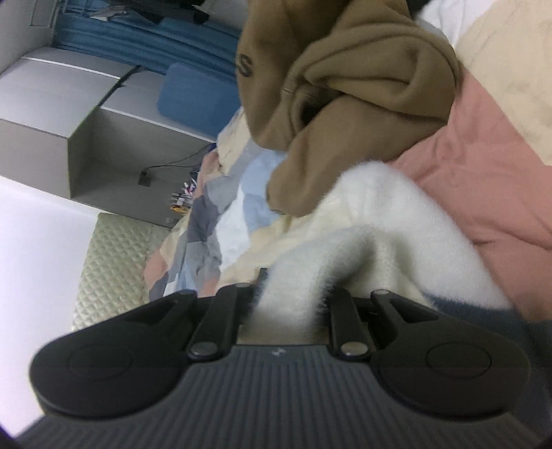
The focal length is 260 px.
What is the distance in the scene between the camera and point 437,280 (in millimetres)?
107

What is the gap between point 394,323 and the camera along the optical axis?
65 millimetres

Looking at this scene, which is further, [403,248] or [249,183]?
[249,183]

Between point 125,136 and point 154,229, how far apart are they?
65.7 cm

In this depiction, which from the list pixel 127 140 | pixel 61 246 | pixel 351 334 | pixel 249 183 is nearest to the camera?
pixel 351 334

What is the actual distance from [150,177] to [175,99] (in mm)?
625

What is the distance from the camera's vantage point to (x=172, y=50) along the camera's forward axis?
1674 millimetres

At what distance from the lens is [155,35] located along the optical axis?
1.544 meters

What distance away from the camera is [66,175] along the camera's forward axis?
111.4cm

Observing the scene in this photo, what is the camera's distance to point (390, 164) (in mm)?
214

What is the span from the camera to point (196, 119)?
144.2cm

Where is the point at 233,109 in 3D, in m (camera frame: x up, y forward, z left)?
(0.619, 1.404, 0.278)

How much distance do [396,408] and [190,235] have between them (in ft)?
2.595

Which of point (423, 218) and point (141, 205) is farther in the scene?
point (141, 205)

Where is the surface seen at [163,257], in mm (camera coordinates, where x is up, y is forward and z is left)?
(-179, 988, 492)

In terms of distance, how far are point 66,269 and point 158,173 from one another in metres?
0.924

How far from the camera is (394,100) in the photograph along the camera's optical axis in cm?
17.2

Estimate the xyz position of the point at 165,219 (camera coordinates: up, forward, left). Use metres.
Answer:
(-0.031, 1.583, 0.761)

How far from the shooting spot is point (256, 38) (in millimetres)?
275

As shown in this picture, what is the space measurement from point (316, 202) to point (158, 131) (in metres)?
1.513

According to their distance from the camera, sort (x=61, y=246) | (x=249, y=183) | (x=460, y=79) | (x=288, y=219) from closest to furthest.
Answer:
1. (x=460, y=79)
2. (x=288, y=219)
3. (x=249, y=183)
4. (x=61, y=246)

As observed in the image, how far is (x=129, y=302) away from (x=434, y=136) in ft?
4.602

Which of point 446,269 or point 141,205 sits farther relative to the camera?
point 141,205
